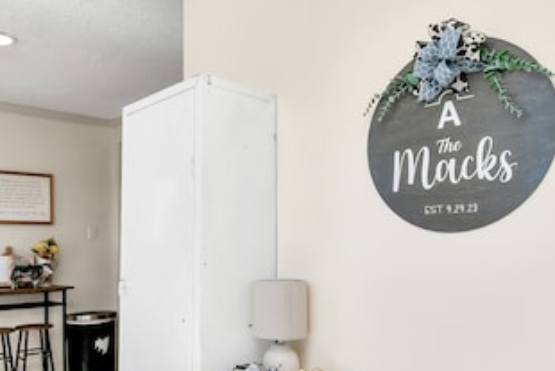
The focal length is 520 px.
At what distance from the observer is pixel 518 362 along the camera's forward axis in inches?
49.6

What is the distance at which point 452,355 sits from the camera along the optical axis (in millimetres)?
1373

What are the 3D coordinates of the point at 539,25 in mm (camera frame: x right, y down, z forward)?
(595, -354, 1352)

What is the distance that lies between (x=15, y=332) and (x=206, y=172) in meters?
3.43

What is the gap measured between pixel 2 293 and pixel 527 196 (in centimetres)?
389

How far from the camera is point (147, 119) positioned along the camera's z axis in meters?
1.89

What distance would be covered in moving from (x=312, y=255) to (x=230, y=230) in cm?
29

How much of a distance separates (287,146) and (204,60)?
605 millimetres

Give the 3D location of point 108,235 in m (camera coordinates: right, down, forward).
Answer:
(-1.68, 0.50, 5.01)

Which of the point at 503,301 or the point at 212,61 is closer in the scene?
the point at 503,301

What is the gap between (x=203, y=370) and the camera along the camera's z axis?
158cm

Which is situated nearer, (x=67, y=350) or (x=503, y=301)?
(x=503, y=301)

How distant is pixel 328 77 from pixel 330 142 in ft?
0.67

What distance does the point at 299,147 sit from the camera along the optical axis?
182 cm

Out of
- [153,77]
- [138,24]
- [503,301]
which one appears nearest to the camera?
[503,301]

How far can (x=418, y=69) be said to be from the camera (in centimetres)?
150

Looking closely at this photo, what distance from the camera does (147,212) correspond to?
1846 millimetres

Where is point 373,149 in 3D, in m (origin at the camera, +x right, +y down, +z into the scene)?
(0.27, -0.09, 1.61)

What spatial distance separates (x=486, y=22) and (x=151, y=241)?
3.91 ft

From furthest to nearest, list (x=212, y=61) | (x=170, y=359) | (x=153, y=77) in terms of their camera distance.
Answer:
1. (x=153, y=77)
2. (x=212, y=61)
3. (x=170, y=359)

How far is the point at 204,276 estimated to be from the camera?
163cm

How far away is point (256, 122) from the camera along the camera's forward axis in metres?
1.84

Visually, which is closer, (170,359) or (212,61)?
(170,359)
